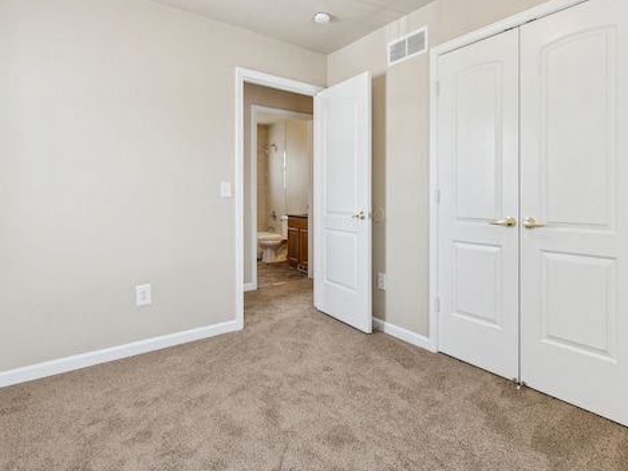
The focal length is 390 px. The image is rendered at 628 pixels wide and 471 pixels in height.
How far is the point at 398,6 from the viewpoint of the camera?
2.63 m

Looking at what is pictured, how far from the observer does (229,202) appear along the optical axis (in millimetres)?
3240

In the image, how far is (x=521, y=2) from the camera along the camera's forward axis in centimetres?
202

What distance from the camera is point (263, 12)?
2.83m

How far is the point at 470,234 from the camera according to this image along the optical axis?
2403 millimetres

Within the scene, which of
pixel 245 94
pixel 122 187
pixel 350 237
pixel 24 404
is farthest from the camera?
pixel 245 94

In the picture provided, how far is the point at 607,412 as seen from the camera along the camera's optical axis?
1.82 m

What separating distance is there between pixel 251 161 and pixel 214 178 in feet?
5.67

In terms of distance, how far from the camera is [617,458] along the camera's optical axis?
1.57m

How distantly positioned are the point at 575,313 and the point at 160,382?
2.37m

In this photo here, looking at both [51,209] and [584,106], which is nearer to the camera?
[584,106]

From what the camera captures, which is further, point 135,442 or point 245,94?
point 245,94

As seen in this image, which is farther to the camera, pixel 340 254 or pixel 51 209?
pixel 340 254

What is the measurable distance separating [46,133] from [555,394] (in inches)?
131

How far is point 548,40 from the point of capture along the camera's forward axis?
1.88 metres

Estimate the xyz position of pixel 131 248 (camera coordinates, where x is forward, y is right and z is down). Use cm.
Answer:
(286, -125, 7)

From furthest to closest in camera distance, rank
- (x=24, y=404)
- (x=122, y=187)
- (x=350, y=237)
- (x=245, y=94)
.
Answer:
(x=245, y=94), (x=350, y=237), (x=122, y=187), (x=24, y=404)

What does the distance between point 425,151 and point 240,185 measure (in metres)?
1.52

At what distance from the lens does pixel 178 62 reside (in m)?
2.90

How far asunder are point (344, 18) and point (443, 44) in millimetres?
839

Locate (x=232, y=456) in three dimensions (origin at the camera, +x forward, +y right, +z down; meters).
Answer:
(1.75, -0.33, 0.93)

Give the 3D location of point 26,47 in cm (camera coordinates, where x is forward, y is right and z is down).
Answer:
(241, -170, -113)

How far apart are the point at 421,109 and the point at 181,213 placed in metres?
1.95
